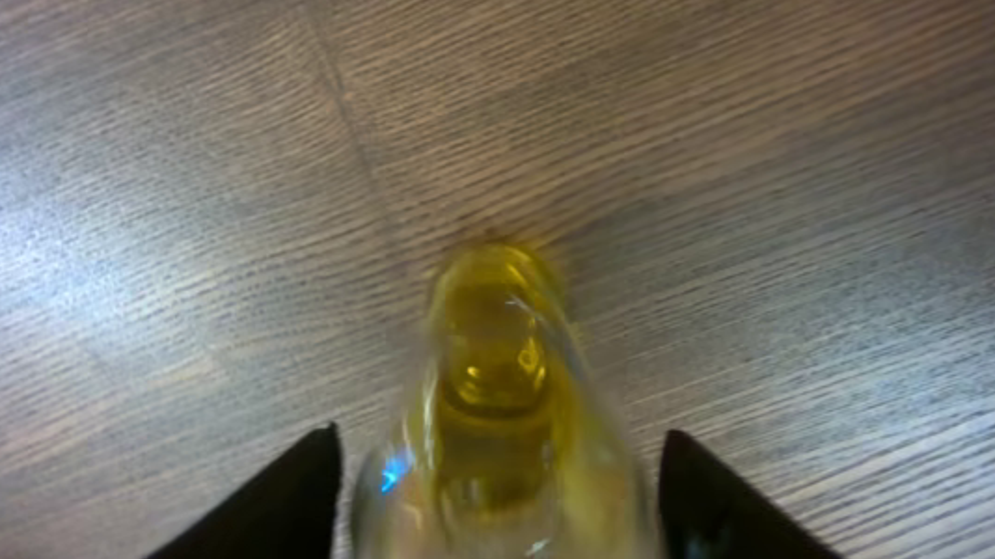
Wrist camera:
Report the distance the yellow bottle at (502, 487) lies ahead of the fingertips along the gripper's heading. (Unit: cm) 7.1
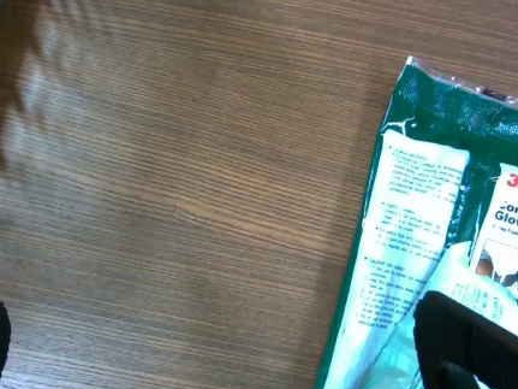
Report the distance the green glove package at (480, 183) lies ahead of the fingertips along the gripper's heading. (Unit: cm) 13.6
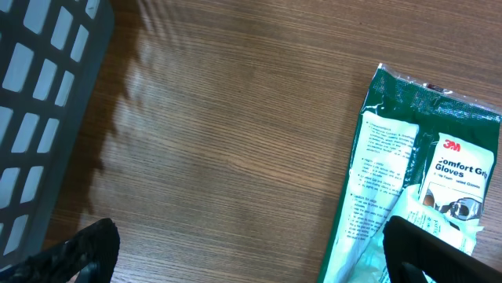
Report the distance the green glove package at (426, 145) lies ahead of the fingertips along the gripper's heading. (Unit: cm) 13.8
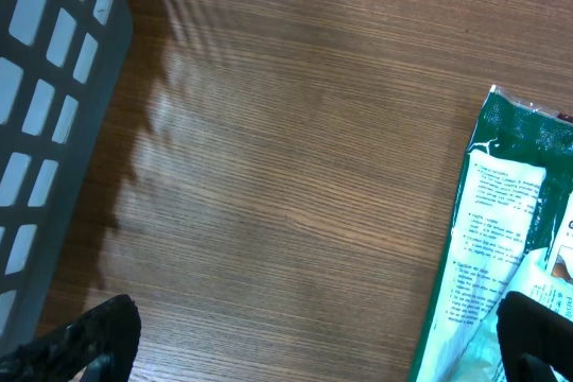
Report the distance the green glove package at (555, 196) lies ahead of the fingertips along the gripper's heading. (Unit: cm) 13.6
